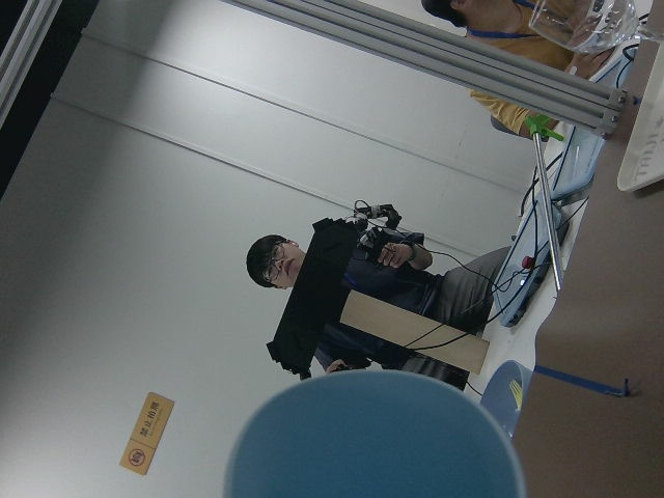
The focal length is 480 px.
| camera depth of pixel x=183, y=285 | 2.597 m |
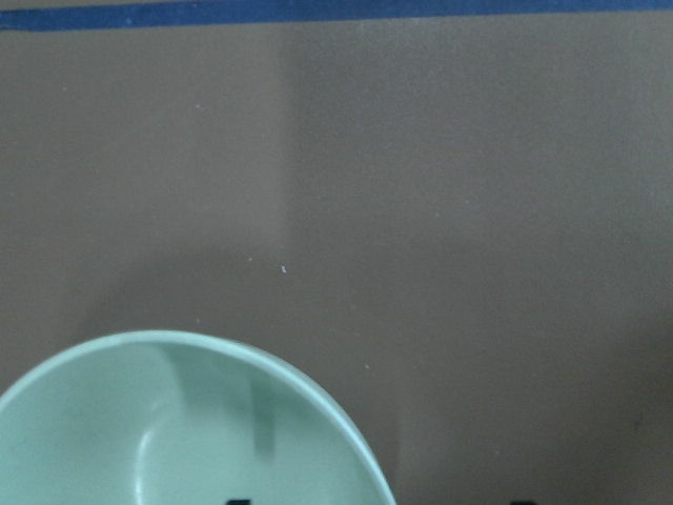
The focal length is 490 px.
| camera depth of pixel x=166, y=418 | 0.177 m |
